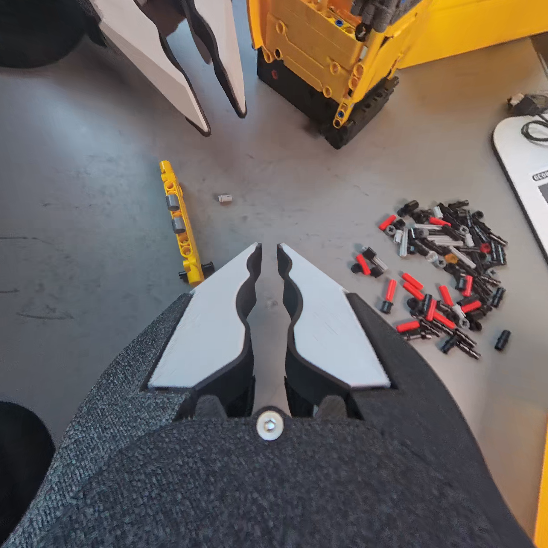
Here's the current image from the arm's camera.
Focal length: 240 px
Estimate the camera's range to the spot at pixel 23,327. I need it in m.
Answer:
approximately 0.154 m
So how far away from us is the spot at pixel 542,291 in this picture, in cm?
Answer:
approximately 19.1 cm
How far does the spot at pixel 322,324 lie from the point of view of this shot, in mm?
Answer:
approximately 82 mm
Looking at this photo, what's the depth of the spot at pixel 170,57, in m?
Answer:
approximately 0.125 m
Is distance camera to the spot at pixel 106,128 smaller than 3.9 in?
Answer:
no
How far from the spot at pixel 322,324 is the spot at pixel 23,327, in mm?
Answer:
approximately 191 mm
